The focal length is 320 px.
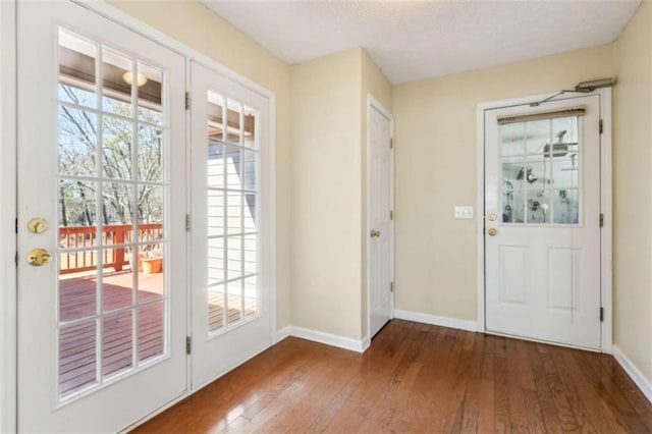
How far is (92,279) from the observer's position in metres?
1.55

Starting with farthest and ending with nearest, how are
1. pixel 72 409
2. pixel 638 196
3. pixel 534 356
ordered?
pixel 534 356, pixel 638 196, pixel 72 409

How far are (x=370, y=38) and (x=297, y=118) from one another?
0.87m

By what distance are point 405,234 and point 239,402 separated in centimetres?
215

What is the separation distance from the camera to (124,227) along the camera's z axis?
1.69 metres

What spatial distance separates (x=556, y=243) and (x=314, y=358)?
2209 millimetres

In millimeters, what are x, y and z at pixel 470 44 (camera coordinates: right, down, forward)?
(1134, -1358, 2527)

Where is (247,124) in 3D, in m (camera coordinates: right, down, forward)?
(-0.61, -0.71, 2.48)

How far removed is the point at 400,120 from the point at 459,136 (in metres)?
0.61

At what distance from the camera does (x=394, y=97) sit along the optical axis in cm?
334

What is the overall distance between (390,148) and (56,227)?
2717 mm

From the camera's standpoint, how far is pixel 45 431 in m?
1.37

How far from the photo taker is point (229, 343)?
2287 mm

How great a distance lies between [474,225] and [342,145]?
1455 mm

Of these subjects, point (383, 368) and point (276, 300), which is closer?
point (383, 368)

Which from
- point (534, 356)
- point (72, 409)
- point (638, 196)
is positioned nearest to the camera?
point (72, 409)

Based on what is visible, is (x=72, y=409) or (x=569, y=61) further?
(x=569, y=61)

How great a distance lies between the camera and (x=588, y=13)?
83.7 inches

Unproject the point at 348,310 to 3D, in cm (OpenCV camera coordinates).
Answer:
(19, 77, 264)

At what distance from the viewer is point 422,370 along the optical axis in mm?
2291

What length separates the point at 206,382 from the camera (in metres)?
2.08

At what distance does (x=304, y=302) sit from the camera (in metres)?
2.86

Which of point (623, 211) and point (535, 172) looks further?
point (535, 172)
